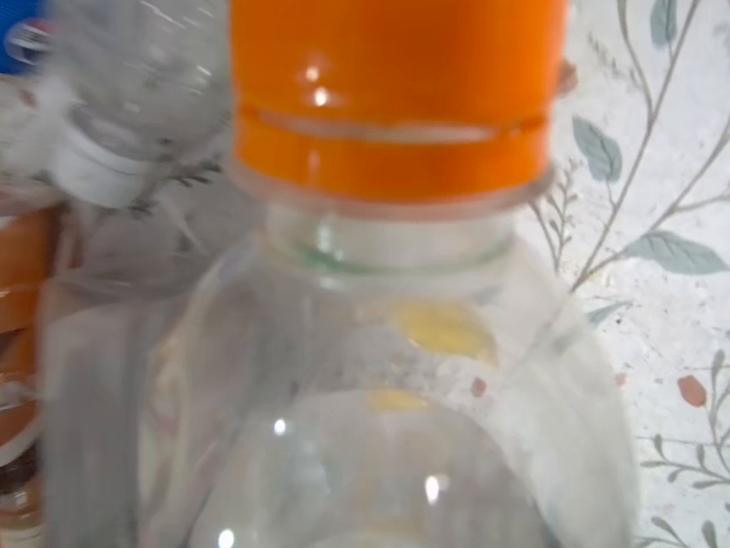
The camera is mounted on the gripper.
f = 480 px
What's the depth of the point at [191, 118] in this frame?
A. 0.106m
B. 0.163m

B.

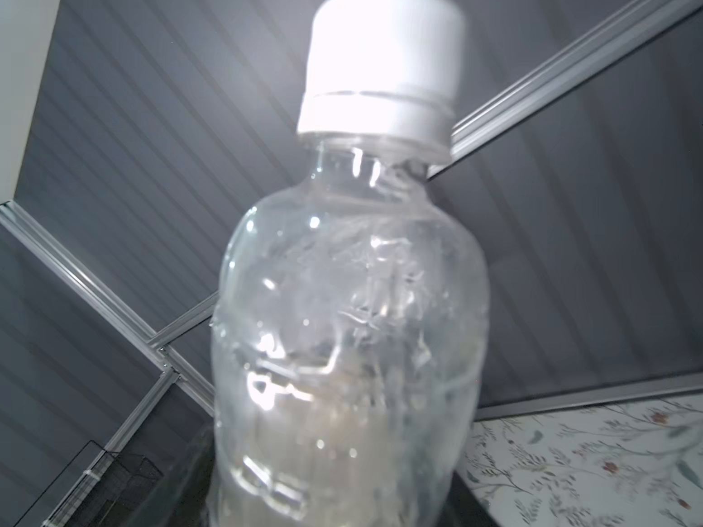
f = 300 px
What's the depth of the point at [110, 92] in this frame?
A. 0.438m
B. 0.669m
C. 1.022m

A.

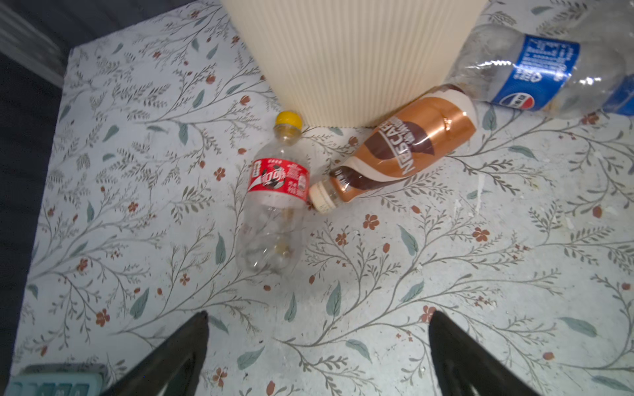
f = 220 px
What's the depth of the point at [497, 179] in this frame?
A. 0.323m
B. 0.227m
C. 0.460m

B.

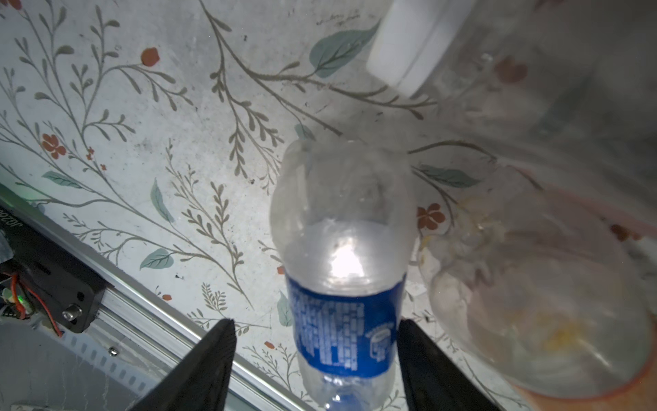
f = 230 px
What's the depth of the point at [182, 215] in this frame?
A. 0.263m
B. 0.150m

B.

